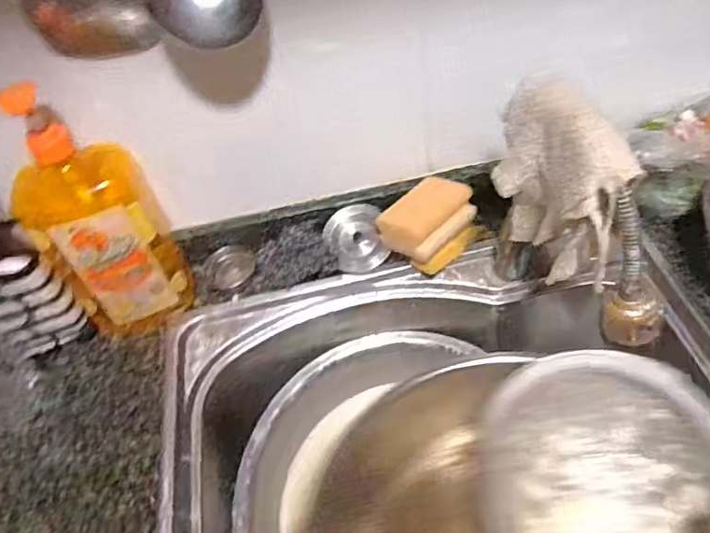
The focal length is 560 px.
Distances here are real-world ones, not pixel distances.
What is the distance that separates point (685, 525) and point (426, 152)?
447mm

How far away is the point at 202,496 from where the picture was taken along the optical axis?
0.557 m

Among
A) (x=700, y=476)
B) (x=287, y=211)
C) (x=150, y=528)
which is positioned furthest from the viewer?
(x=287, y=211)

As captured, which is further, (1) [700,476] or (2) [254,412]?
(2) [254,412]

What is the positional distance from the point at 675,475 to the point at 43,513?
0.526 metres

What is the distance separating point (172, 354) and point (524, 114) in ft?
1.420

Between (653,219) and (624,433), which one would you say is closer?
(624,433)

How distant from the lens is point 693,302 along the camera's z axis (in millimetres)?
575

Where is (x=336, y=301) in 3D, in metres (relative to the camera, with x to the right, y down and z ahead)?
(-0.019, 0.038, 0.667)

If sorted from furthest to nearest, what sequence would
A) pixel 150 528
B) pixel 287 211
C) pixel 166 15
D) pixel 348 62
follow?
pixel 287 211, pixel 348 62, pixel 150 528, pixel 166 15

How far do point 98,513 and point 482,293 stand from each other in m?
0.430

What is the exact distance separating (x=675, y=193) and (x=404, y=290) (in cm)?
33.7

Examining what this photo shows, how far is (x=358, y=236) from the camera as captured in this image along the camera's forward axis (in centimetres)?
66.7

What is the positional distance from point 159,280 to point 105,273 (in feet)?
0.162

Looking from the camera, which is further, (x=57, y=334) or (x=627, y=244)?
(x=57, y=334)

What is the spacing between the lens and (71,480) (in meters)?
0.562

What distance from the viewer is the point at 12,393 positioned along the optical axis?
588 mm

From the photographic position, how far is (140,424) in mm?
584

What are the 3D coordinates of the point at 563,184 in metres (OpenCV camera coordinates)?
(0.162, -0.064, 0.415)

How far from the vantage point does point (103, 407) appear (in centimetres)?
60.2

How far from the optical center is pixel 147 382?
24.02 inches

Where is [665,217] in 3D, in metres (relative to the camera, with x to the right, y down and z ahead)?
(0.372, -0.058, 0.634)

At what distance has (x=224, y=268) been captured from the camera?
0.691m
